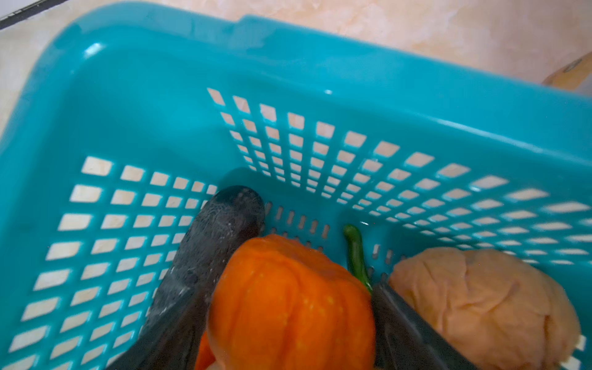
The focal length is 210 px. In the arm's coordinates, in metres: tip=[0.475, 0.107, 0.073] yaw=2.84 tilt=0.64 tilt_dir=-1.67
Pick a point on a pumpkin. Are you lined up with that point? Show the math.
Pumpkin: pixel (290, 318)
Where the gripper would land if lowered straight down: (285, 294)
Error right in the picture: about 0.006 m
Error up in the picture: about 0.001 m
Picture right, in the arm's axes = (cos(yaw), sin(yaw)) = (cos(2.84), sin(2.84)) = (-0.955, 0.297)
Picture up, in the arm's axes = (-sin(yaw), cos(yaw)) = (-0.297, -0.955)
Move = error right * picture right + error up * picture up = 0.006 * (-0.955, 0.297) + 0.001 * (-0.297, -0.955) = (-0.006, 0.001) m
New position = tip + move = (0.475, 0.107) + (-0.006, 0.001) = (0.469, 0.108) m
Distance to move = sqrt((-0.006)^2 + 0.001^2) = 0.006 m
Lined up (within 0.02 m)? 0.006 < 0.02, so yes
